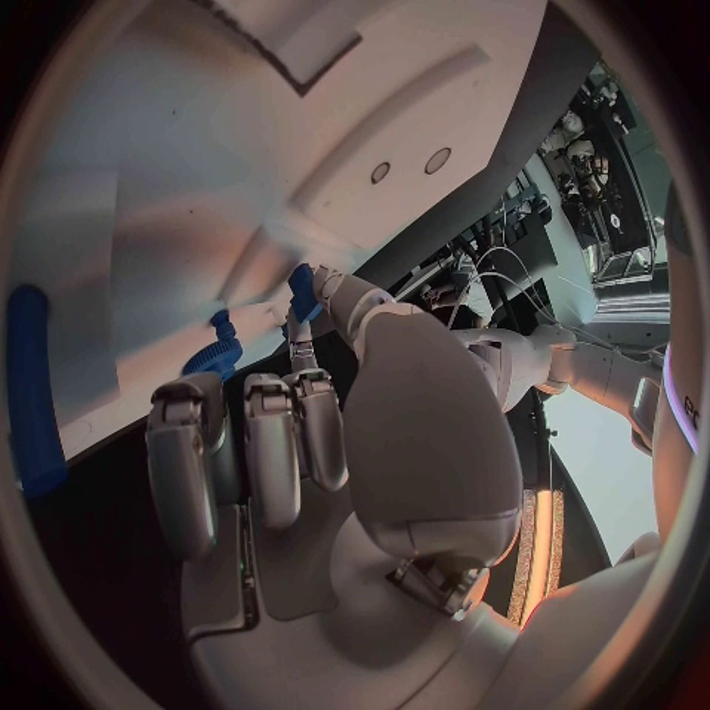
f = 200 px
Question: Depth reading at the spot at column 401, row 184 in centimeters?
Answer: 10.9

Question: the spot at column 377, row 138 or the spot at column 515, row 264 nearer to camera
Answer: spot at column 377, row 138

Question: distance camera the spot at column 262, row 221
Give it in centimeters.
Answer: 8.2

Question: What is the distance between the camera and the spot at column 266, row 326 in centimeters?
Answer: 21.1

